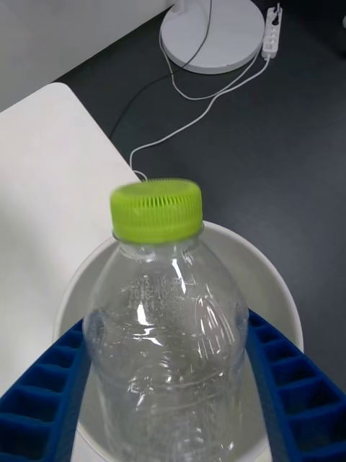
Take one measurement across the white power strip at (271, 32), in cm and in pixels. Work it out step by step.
True size ≈ 7.6 cm
Edge pixels: (264, 31), (278, 33)
Size in pixels = √((278 - 264)² + (33 - 31)²) = 14 px
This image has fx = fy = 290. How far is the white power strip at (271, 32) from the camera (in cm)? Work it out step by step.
Depth = focal length × true size / size in pixels = 290 × 7.6 / 14 = 157.4 cm
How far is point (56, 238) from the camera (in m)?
0.512
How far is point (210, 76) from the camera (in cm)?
150.7
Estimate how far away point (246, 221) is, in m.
1.252
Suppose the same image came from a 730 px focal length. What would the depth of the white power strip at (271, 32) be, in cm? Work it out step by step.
Depth = focal length × true size / size in pixels = 730 × 7.6 / 14 = 396.3 cm
